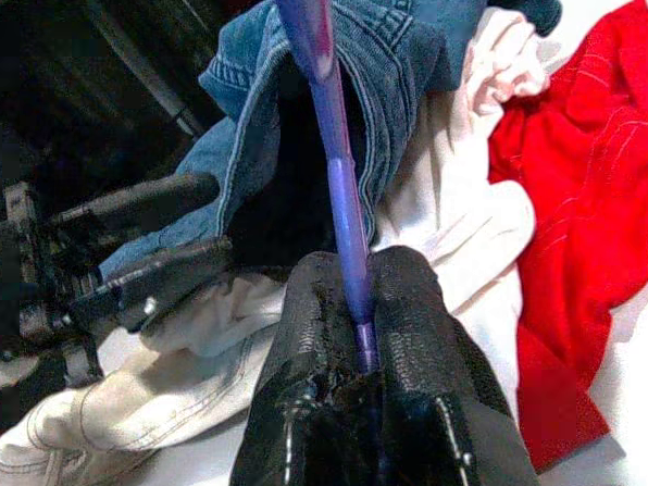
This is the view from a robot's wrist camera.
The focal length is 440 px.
Q1. Looking from the camera, how much further away is point 423,197 than point 354,345?
A. 29.7 cm B. 17.9 cm
A1. B

Q2. Find the depth of point 422,336.
A. 3.9 cm B. 6.5 cm
A2. B

Q3. Depth-wise, which is further back, point 558,293 or point 570,79?
A. point 570,79 B. point 558,293
A3. A

Q4. Find the depth of point 538,261.
A. 10.9 cm B. 21.4 cm
A4. B

Q5. Find the distance between point 372,466 and the camera.
A. 6.3 cm B. 2.9 cm
A5. A

